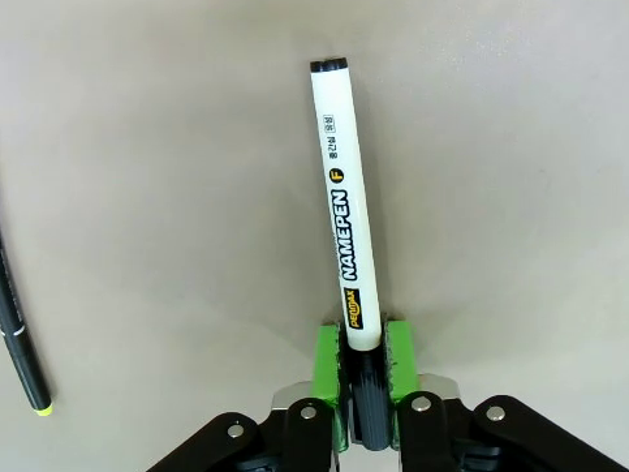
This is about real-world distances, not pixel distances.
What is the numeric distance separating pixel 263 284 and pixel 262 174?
1.48 inches

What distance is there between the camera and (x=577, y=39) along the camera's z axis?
11.4 cm

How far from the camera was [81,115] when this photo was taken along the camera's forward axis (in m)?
0.132

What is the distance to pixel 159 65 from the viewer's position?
125mm

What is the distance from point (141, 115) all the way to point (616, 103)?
14.6cm

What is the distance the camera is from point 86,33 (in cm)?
12.1

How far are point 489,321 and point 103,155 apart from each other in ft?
0.458

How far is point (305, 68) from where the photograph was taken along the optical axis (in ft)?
0.407

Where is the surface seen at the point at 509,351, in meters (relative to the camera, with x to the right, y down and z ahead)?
(0.072, 0.043, 0.160)

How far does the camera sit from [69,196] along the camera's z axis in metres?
0.144

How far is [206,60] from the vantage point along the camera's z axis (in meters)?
0.124

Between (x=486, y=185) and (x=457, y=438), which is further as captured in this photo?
(x=486, y=185)

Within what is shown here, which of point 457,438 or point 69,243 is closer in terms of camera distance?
point 457,438

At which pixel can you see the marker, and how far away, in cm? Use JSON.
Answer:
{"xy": [343, 201], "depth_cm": 12.9}

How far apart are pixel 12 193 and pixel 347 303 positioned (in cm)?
12.3

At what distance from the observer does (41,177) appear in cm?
14.2

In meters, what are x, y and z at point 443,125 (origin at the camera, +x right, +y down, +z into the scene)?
(0.037, -0.031, 0.128)

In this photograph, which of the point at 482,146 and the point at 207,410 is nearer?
the point at 482,146
